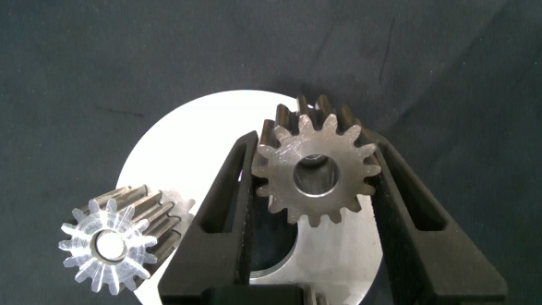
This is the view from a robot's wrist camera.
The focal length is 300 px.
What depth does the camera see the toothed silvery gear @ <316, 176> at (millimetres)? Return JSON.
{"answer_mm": 104}

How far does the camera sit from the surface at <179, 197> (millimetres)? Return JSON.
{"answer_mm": 145}

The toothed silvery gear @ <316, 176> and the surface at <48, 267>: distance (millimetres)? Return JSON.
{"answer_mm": 161}

